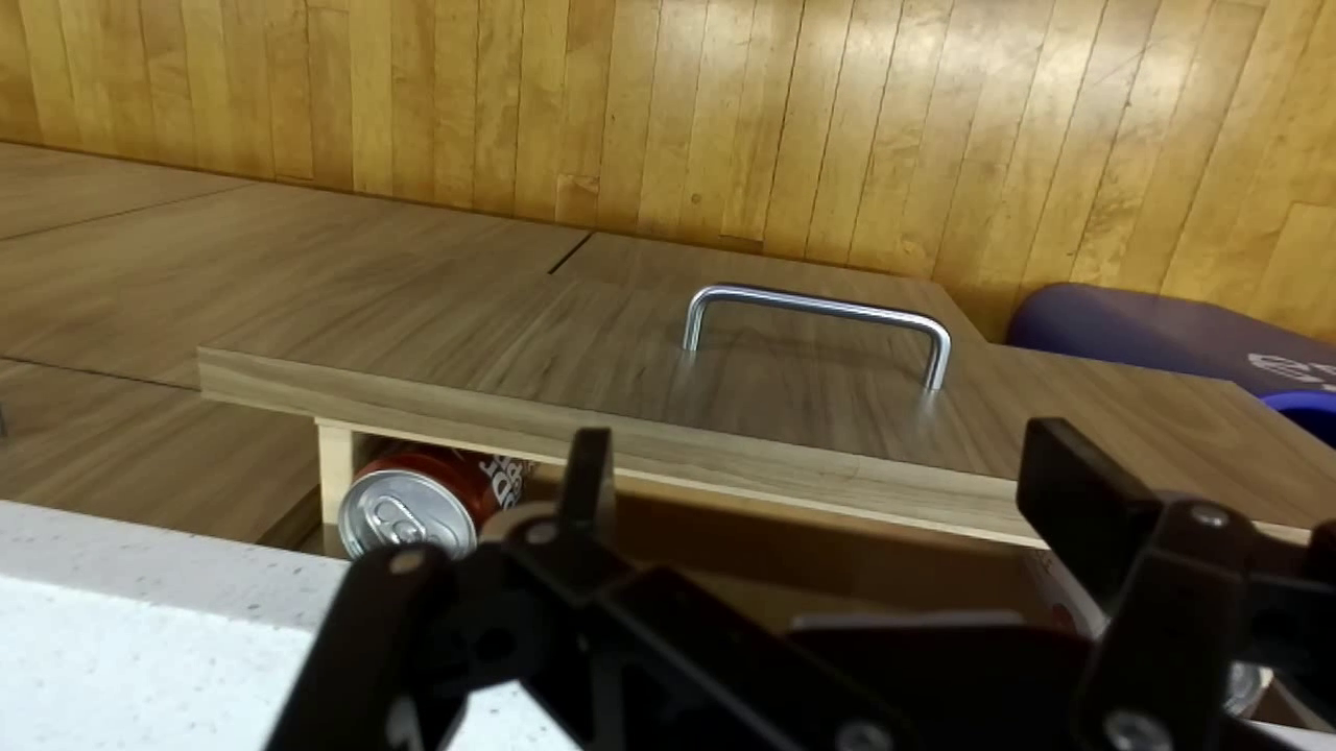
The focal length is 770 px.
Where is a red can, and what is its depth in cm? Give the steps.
Pixel: (424, 497)
Edges: (345, 496), (496, 513)
Size in the image = sqrt((496 - 345)^2 + (513 - 496)^2) = 152 px
Real size: about 5.4 cm
Distance = focal length * real size / size in the image = 770 * 5.4 / 152 = 27.4 cm
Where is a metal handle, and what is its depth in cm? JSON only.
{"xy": [721, 293], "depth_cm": 31.7}
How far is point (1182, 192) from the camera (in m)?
0.950
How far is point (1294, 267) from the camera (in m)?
0.968
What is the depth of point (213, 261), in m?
0.669
